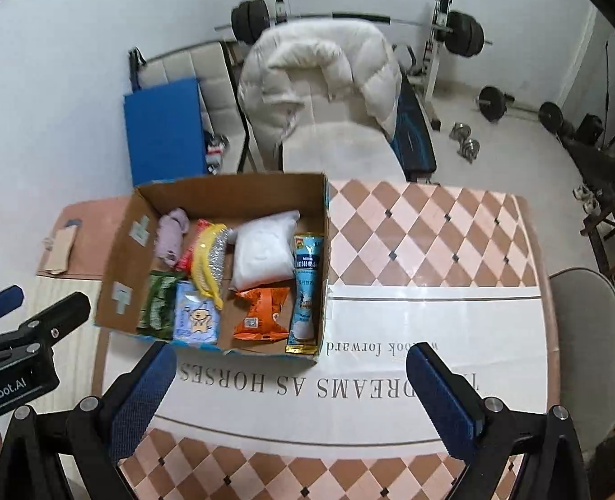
(1) From the camera's point of view, which is nearer: point <179, 40> or point <263, 240>?
Solution: point <263, 240>
(2) How far back from the lens is point <254, 372>? A rough figure will do.
Solution: ~393 mm
(3) Which is nearer in depth, point <403, 155> or point <137, 165>?
Solution: point <137, 165>
